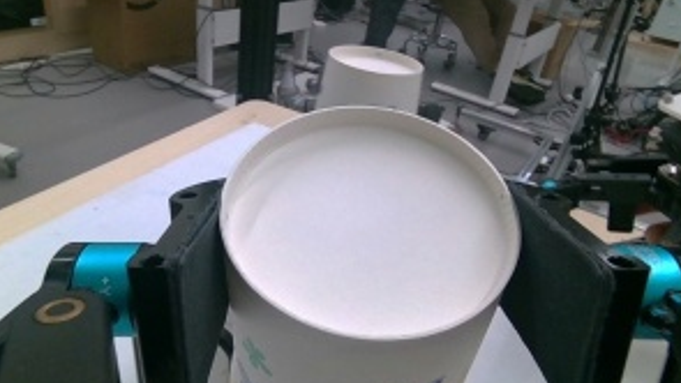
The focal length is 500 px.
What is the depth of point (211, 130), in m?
0.67
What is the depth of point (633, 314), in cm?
7.2
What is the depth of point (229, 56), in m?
2.79
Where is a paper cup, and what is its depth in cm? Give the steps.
Position in the image: (370, 224)
Edges: (232, 297), (497, 297)
Apparent size = 497 - 232 = 265 px
True size ~ 4.6 cm
Distance from the camera = focal length * true size / apparent size = 500 * 4.6 / 265 = 8.7 cm
